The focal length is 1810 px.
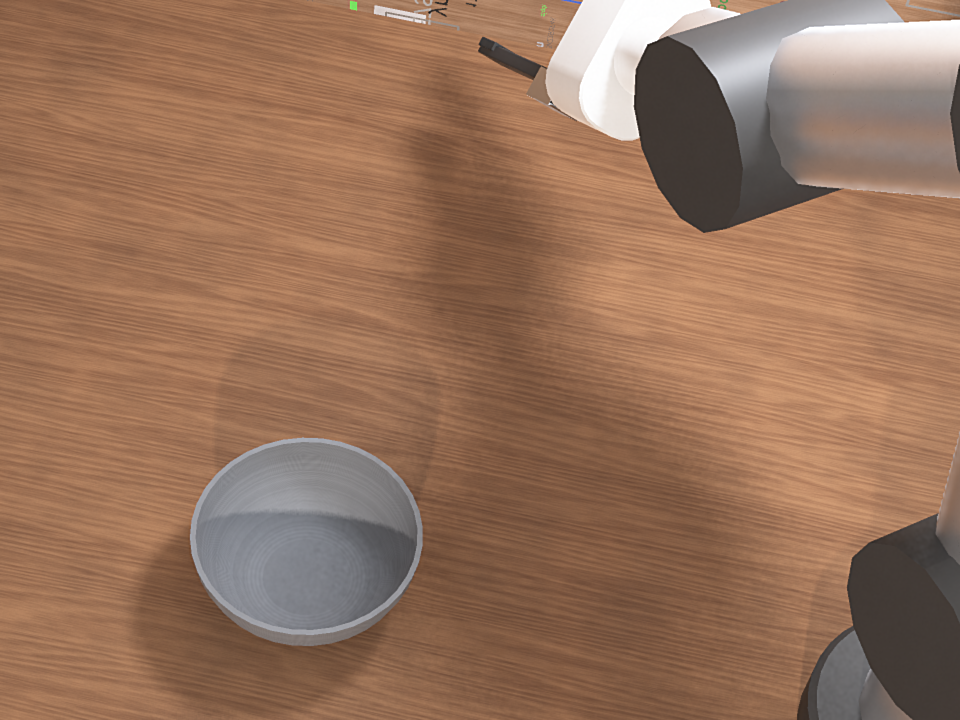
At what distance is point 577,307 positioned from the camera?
1.174m

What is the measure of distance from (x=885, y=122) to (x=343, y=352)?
18.16 inches

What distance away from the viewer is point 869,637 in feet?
2.936

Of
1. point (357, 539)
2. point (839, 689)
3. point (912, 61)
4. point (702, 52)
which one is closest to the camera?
point (912, 61)

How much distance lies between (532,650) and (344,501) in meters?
0.138

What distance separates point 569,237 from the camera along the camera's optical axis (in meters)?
1.211

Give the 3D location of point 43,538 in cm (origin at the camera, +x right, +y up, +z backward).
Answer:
(-25.0, -10.2, -103.6)

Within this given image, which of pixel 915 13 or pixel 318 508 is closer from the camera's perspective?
pixel 318 508

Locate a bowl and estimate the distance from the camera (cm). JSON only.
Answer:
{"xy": [306, 540], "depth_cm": 104.5}

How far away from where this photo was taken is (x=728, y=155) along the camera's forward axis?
84.8 cm

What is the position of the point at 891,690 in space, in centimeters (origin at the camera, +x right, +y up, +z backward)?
(20.2, -16.3, -89.2)

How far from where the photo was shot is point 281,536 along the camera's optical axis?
104.4 cm

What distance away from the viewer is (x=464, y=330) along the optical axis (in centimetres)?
115.5

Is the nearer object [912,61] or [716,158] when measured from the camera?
[912,61]

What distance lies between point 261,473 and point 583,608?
200 mm

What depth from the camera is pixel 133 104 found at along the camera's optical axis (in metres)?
1.253

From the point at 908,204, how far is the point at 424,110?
0.343 meters

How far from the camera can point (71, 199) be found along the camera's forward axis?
3.921ft
